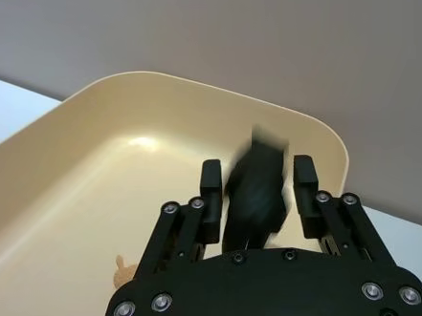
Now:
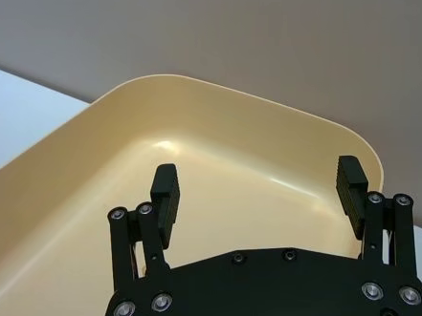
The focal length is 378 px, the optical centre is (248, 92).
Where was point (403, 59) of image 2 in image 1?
[365, 50]
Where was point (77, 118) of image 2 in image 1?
[54, 112]
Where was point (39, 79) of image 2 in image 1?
[16, 80]
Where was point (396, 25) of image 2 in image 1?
[358, 17]
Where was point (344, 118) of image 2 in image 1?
[314, 110]
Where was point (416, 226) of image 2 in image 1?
[386, 214]
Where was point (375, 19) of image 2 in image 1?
[338, 12]
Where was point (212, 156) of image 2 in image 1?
[189, 151]
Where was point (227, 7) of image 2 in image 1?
[199, 3]
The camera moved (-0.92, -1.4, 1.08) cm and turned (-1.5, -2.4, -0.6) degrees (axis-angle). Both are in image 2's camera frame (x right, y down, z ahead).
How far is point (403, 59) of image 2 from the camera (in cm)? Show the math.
In image 1: (365, 50)
Lens distortion: small
Corrected for the turn = (365, 50) rotated by (1.5, 2.4, 0.6) degrees = (383, 41)
Shift in x = 383 - 403 = -20 px
Pixels from centre = 383 - 248 = 135 px
Depth = (focal length × move right - pixels from centre × move ahead) / shift = (378 × (-0.92) - 135 × 1.08) / (-20) = (-347.76 - 145.8) / (-20) = -493.56 / (-20) = 24.7 cm
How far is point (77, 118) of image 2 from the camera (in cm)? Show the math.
In image 1: (54, 112)
Lens distortion: small
Corrected for the turn = (54, 112) rotated by (1.5, 2.4, 0.6) degrees = (74, 100)
Shift in y = 100 - 118 = -18 px
Pixels from centre = 100 - 92 = 8 px
Depth = (focal length × move down - pixels from centre × move ahead) / shift = (378 × (-1.4) - 8 × 1.08) / (-18) = (-529.2 - 8.64) / (-18) = -537.84 / (-18) = 29.9 cm
